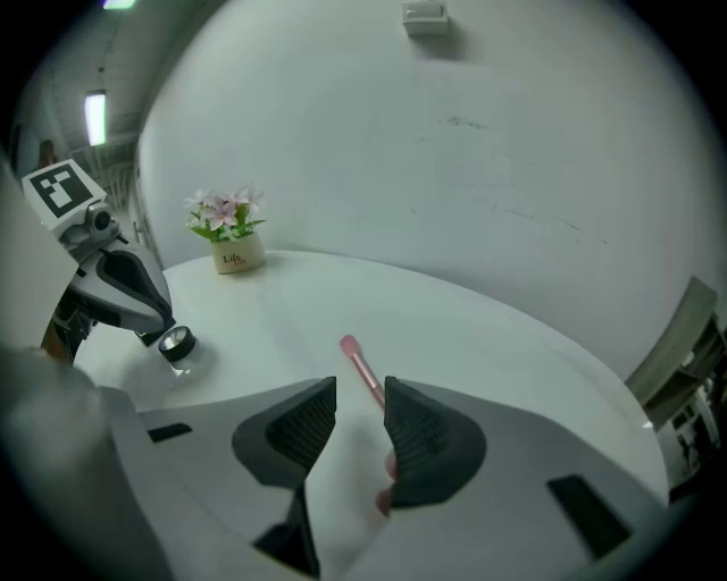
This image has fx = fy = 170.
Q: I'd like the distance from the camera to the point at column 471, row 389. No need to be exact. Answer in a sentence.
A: The camera sees the point at column 471, row 389 at a depth of 14 cm.
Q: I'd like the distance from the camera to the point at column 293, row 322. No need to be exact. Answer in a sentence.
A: The camera sees the point at column 293, row 322 at a depth of 22 cm.
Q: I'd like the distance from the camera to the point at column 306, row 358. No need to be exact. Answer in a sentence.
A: The camera sees the point at column 306, row 358 at a depth of 17 cm.
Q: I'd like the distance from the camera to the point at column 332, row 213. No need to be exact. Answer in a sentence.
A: The camera sees the point at column 332, row 213 at a depth of 40 cm.
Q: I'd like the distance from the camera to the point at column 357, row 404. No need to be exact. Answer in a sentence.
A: The camera sees the point at column 357, row 404 at a depth of 13 cm.
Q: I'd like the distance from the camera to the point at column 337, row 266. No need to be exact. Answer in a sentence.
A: The camera sees the point at column 337, row 266 at a depth of 38 cm.
